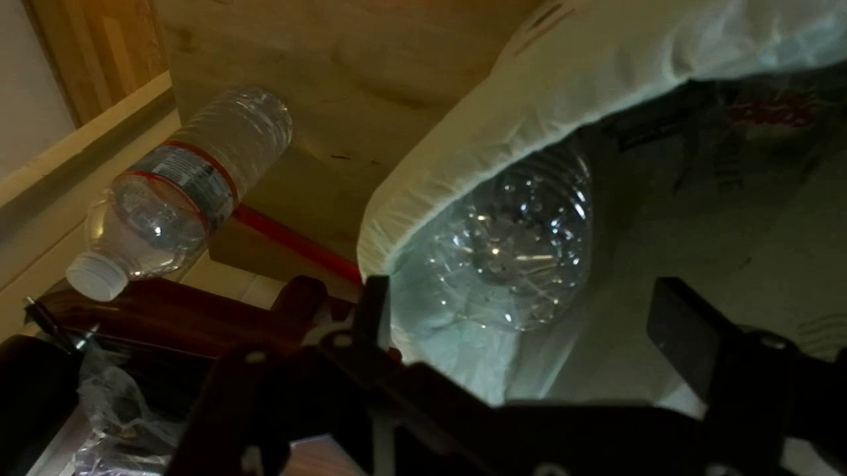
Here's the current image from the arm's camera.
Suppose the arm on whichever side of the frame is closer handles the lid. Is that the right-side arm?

no

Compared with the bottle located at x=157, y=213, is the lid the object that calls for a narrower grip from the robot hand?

yes

